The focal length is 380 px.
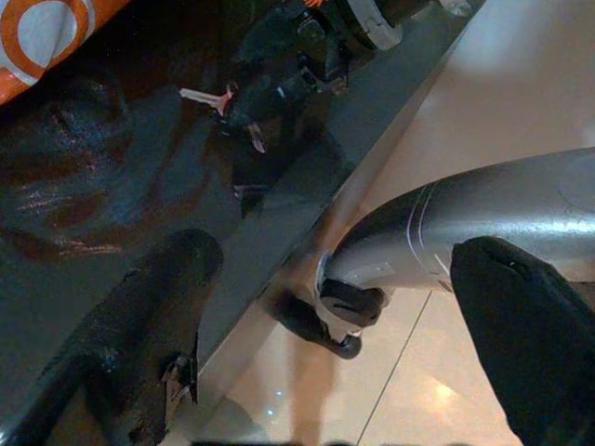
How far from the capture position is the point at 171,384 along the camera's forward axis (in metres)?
0.073

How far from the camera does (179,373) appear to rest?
0.248 ft

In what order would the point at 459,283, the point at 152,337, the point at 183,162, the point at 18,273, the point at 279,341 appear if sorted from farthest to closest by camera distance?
the point at 279,341, the point at 183,162, the point at 18,273, the point at 459,283, the point at 152,337

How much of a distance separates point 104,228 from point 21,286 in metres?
0.050

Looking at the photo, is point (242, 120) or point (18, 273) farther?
point (242, 120)

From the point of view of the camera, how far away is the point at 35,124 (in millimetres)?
231

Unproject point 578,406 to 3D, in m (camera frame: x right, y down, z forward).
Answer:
(0.045, 0.030, 0.061)

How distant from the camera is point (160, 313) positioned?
0.217ft

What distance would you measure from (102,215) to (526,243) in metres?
0.272

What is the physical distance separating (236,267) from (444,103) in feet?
1.604

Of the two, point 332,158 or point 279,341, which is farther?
point 279,341

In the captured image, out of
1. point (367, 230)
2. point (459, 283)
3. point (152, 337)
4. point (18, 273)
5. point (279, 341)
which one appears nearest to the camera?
point (152, 337)

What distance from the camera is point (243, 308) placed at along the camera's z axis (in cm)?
21.1

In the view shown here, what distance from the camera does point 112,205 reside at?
0.719ft

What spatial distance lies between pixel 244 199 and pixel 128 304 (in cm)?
17.5

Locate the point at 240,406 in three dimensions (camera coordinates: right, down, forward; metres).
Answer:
(-0.117, 0.341, 0.694)

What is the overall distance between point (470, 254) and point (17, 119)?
271 mm

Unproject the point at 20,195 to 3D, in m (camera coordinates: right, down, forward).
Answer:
(-0.163, -0.017, 0.213)

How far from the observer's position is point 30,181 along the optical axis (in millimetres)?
217

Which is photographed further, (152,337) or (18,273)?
(18,273)

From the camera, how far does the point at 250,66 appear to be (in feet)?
0.787

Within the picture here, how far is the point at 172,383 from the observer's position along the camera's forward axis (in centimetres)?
7.3

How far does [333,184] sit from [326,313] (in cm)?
27.7
